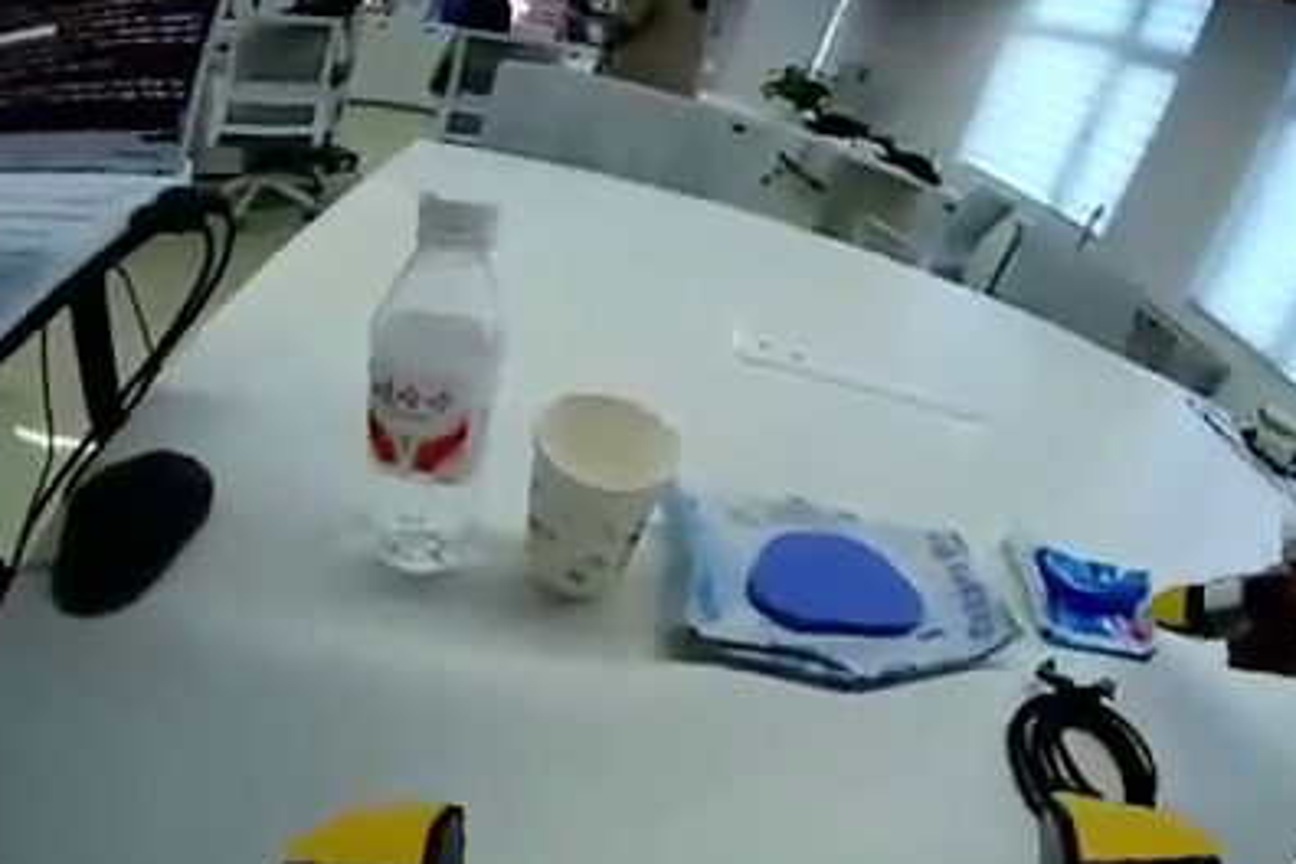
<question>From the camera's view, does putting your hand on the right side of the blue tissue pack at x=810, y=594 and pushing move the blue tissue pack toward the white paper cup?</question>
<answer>Yes.</answer>
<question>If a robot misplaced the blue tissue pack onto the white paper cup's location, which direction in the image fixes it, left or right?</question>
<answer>Right.</answer>
